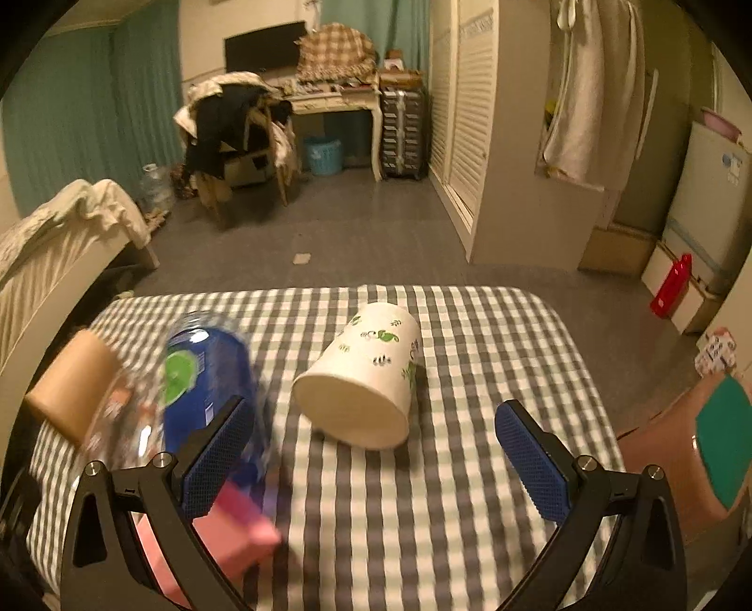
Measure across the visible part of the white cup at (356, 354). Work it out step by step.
Actual size ≈ 9.4 cm
Endpoints: (346, 442), (363, 306)
Apparent size = √((363 - 346)² + (442 - 306)²) = 137 px
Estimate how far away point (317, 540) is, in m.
0.134
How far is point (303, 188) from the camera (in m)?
1.984
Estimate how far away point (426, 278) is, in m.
1.184
